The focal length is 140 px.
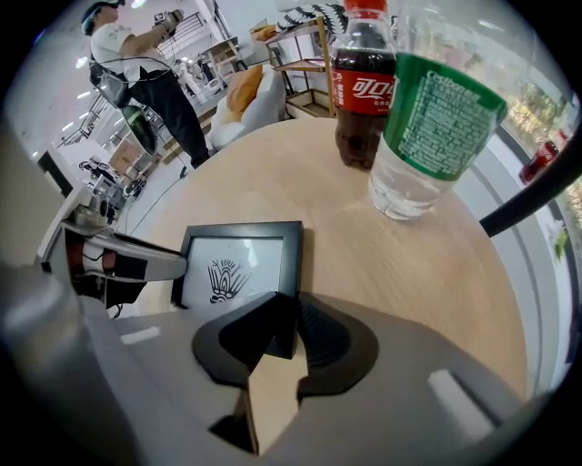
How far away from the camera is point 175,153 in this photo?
1427 mm

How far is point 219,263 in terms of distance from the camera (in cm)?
13.0

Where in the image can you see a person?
[136,73]

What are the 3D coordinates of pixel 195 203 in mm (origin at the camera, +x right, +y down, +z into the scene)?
(-147, -38, 189)

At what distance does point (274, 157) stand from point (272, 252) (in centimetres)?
13.8

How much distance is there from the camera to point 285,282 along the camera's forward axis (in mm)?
107

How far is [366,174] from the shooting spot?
13.5 centimetres

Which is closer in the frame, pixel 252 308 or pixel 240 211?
pixel 252 308

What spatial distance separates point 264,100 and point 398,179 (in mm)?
1087

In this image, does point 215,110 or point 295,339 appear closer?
point 295,339

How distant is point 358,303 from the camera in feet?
0.314

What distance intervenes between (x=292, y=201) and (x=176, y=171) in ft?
6.127

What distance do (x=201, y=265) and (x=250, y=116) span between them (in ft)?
3.477

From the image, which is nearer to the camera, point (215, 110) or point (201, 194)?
point (201, 194)

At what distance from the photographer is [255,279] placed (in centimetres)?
11.5

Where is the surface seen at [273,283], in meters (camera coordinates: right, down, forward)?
(-0.014, 0.046, 0.109)

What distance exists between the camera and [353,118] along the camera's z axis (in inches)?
3.48

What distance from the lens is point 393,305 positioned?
0.284ft
